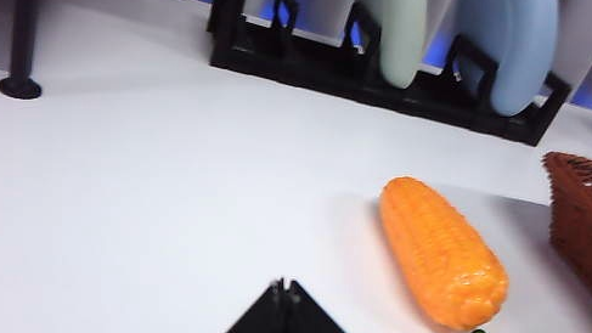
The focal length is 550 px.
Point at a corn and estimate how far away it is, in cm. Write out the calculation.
Position in the image: (441, 252)
Opposite edges: (401, 281), (471, 226)
Span in pixels = sqrt((471 - 401)^2 + (281 - 226)^2) = 89 px
True span: about 5.3 cm
Depth = focal length * true span / span in pixels = 550 * 5.3 / 89 = 32.8 cm
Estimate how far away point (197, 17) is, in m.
0.665
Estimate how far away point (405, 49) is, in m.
0.557
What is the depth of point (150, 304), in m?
0.268
